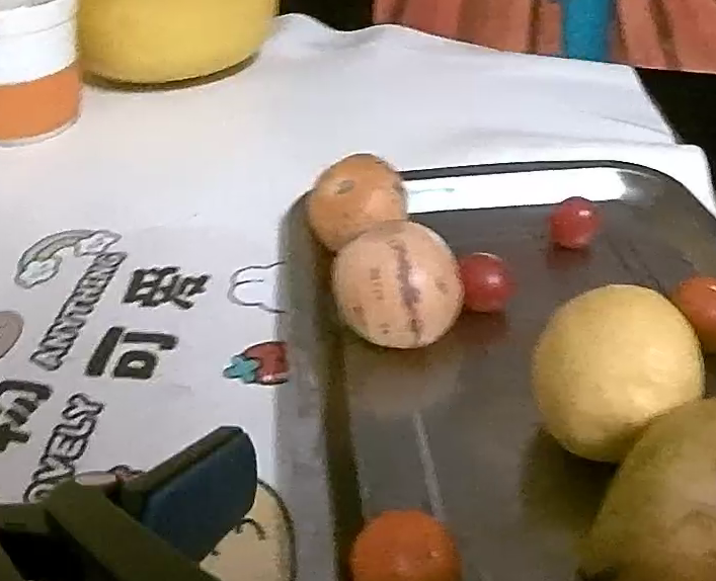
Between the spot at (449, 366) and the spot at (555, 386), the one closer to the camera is the spot at (555, 386).
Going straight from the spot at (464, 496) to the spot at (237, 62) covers 47 cm.
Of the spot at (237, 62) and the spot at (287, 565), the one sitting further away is the spot at (237, 62).
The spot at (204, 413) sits 27 cm from the camera.
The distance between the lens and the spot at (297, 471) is 23 cm.
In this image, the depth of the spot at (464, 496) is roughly 23 cm.
